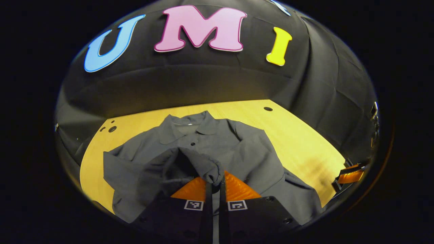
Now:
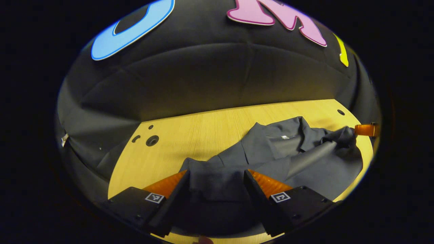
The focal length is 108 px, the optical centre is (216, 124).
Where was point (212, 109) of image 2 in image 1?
[150, 109]
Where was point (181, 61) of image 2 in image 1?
[130, 79]
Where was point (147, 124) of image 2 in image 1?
[111, 119]
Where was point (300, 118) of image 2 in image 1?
[205, 112]
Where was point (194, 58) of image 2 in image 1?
[136, 77]
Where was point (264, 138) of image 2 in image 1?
[171, 124]
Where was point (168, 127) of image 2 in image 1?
[123, 122]
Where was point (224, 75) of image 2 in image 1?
[153, 86]
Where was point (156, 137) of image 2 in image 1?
[115, 127]
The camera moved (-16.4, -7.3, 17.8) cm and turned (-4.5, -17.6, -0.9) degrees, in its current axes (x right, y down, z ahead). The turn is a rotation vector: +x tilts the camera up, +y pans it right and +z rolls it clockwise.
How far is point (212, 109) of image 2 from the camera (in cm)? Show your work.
Same point in image 1: (150, 109)
Lens distortion: too large to triangulate
Depth ≈ 38.1 cm
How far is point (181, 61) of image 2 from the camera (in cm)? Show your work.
Same point in image 1: (130, 79)
Lens distortion: too large to triangulate
Depth ≈ 20.9 cm
